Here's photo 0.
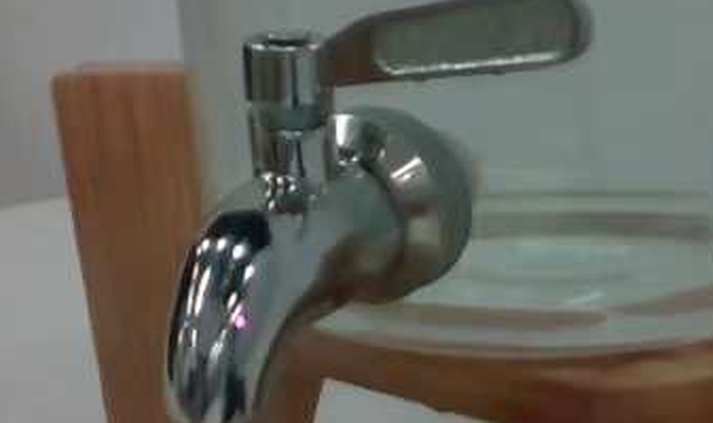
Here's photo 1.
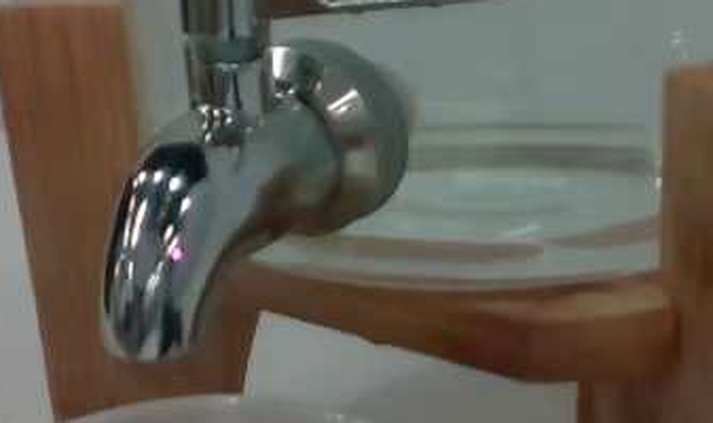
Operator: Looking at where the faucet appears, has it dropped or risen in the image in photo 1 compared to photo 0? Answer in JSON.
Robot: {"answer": "risen"}
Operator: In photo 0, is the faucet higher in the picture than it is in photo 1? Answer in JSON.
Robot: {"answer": "no"}
